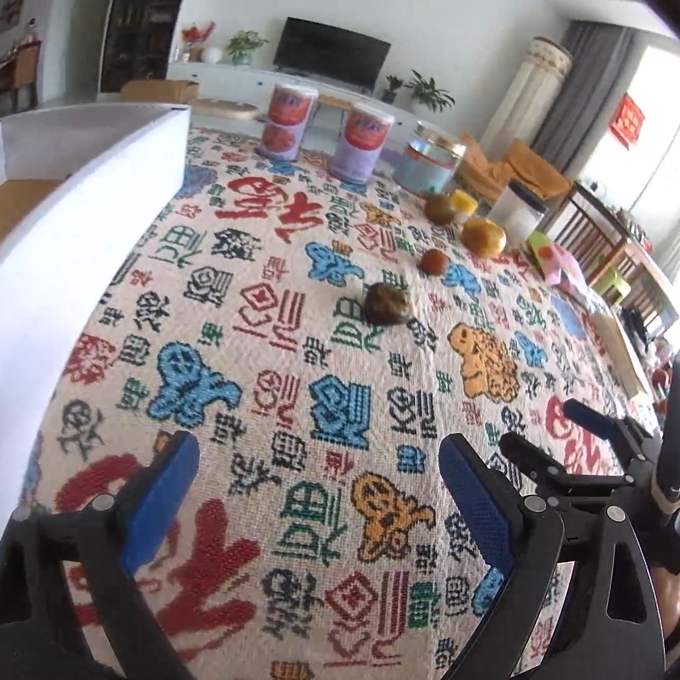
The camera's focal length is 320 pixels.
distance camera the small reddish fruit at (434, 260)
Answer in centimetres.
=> about 32.6 centimetres
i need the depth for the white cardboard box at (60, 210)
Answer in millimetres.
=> about 120 millimetres
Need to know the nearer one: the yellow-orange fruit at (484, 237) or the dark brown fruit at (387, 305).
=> the dark brown fruit
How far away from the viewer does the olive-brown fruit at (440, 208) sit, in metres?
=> about 0.418 metres
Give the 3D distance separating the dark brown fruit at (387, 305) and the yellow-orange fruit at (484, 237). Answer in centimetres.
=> about 25.6 centimetres
